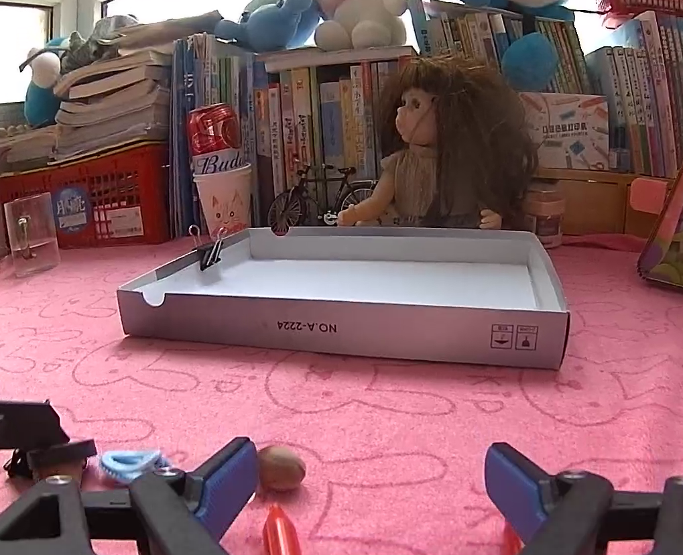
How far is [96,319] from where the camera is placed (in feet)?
1.285

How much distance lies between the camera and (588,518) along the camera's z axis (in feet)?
0.223

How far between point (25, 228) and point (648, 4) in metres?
0.884

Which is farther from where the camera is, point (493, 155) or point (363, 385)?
point (493, 155)

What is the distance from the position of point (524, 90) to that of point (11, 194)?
855 millimetres

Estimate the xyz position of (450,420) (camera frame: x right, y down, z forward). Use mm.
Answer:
(52, 67, 227)

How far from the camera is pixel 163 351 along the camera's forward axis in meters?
0.316

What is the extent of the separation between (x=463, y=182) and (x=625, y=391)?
1.029 ft

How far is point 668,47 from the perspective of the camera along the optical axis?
512 mm

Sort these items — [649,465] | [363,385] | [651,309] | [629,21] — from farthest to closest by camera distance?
[629,21] → [651,309] → [363,385] → [649,465]

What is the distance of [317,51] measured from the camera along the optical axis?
65.1cm

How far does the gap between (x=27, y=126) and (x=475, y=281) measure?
0.798m

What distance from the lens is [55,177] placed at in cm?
72.5

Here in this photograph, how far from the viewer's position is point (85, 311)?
414 mm

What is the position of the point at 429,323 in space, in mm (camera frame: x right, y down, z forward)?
(49, 26, 278)

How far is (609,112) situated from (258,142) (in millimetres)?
478

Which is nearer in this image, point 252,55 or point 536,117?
point 536,117

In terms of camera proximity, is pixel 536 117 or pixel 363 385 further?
pixel 536 117

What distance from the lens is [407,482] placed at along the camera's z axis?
18.6cm

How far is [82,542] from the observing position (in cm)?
6.0

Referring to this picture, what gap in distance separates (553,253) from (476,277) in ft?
0.507

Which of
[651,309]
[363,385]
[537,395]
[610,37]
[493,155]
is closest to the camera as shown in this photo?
[537,395]

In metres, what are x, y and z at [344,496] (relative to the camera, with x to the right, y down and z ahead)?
(0.000, 0.084, 0.181)
